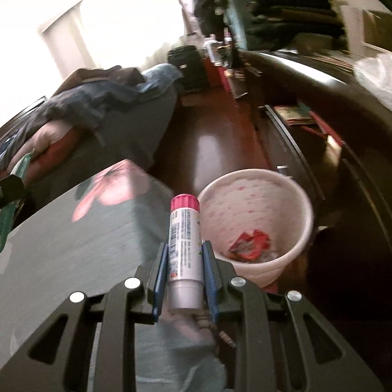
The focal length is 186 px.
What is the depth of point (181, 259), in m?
0.10
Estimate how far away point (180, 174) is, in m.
1.19
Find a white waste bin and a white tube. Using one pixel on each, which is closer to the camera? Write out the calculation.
White waste bin: at (257, 229), depth: about 49.1 cm
White tube: at (184, 250), depth: about 10.6 cm
Compare the depths: 10.6 < 49.1
Closer: white tube
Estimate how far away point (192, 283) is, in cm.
9.3
